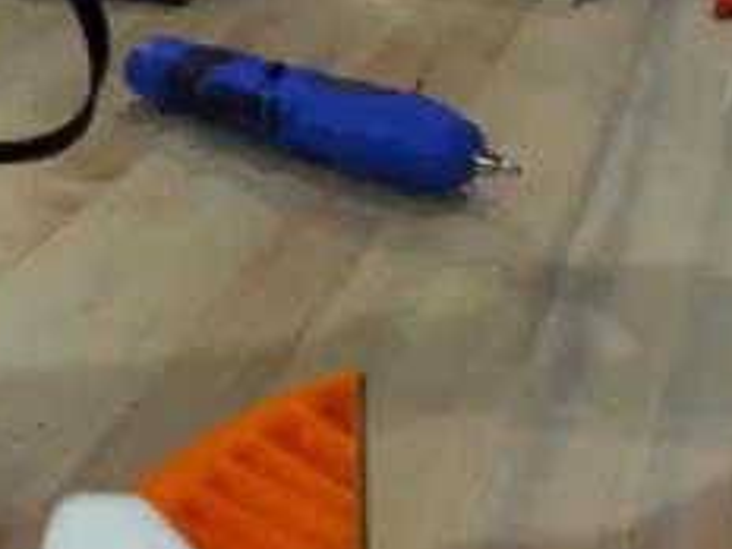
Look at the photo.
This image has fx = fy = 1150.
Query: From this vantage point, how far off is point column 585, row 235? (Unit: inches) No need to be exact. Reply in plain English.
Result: The range from the camera to point column 585, row 235 is 23 in.
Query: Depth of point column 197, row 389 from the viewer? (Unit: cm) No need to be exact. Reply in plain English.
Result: The depth of point column 197, row 389 is 45 cm.
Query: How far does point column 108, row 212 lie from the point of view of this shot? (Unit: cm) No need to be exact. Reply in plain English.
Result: The camera is separated from point column 108, row 212 by 56 cm.
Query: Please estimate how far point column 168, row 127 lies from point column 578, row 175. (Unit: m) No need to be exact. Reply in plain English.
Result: Point column 578, row 175 lies at a distance from point column 168, row 127 of about 0.23 m.
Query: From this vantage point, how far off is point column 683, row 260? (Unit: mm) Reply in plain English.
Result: Looking through the camera, point column 683, row 260 is about 558 mm away.
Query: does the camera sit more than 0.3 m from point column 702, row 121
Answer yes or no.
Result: Yes
